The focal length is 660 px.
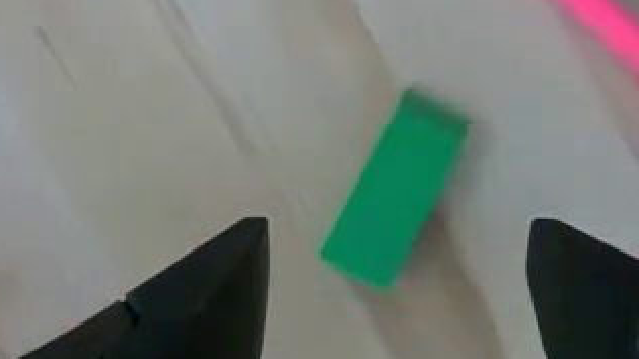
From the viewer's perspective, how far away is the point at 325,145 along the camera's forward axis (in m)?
0.173

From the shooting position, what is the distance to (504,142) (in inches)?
6.81

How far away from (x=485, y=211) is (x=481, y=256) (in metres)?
0.012

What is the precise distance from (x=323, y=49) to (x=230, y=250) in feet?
0.303

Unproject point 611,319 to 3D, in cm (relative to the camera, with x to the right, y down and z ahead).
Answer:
(3.6, 1.7, 8.1)

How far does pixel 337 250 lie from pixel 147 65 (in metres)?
0.069

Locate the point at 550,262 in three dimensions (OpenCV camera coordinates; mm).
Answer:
(34, 12, 97)

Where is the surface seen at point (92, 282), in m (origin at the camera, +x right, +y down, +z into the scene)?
(-0.058, 0.026, 0.175)

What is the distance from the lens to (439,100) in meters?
0.173

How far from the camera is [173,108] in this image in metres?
0.173

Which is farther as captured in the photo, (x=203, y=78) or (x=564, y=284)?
(x=203, y=78)

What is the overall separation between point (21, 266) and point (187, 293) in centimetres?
11.4

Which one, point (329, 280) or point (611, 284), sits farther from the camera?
point (329, 280)

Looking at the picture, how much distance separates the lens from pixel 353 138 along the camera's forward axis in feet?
0.568

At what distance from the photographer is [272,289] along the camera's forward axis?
0.174 meters

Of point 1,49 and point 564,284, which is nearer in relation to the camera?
point 564,284

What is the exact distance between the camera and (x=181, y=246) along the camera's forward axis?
17.4 cm

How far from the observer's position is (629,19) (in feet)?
0.551

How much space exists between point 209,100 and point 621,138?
111 mm

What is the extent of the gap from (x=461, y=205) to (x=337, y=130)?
0.126 ft

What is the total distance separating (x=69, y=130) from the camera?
0.570ft
